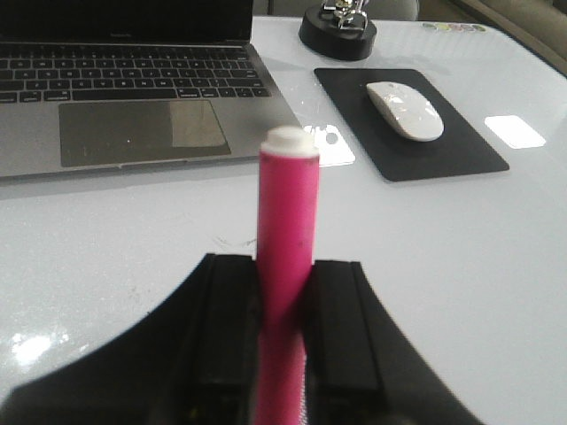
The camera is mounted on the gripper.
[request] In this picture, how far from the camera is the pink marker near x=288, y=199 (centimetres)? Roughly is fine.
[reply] That's 10 centimetres.
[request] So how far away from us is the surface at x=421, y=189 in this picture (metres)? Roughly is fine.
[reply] 0.42 metres or so.
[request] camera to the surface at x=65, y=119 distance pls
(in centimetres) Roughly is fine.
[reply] It's roughly 38 centimetres from the lens.
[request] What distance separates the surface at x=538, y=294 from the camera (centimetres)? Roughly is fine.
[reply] Depth: 36 centimetres.
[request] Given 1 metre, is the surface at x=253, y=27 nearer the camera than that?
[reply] yes
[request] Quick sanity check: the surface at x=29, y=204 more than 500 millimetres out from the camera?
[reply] no
